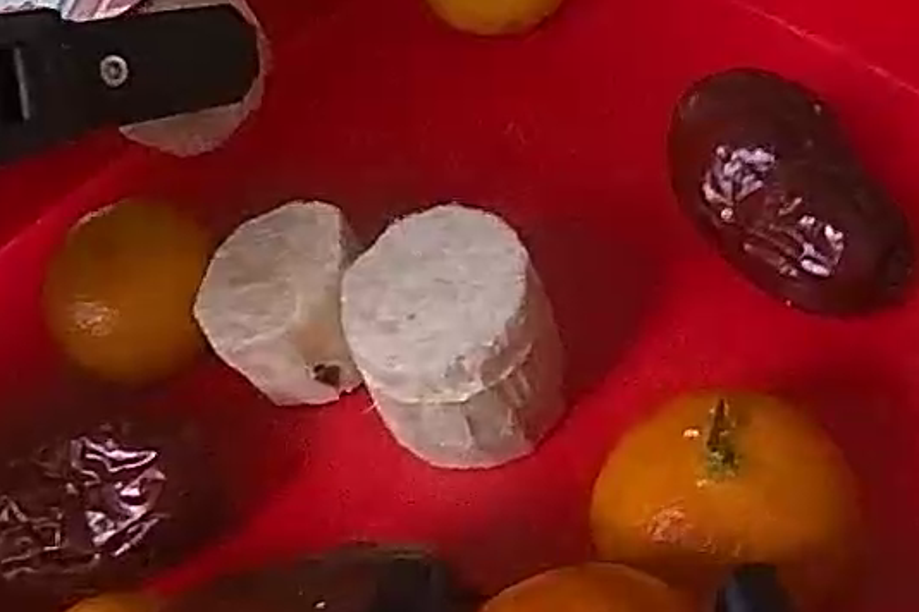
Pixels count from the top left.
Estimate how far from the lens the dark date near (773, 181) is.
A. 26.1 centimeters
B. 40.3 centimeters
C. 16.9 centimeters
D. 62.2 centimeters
C. 16.9 centimeters
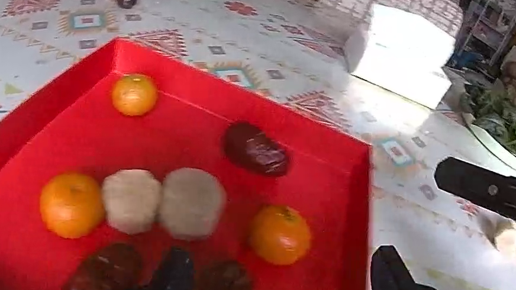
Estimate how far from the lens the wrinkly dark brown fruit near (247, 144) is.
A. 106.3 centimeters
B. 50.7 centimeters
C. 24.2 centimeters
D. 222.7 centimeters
C. 24.2 centimeters
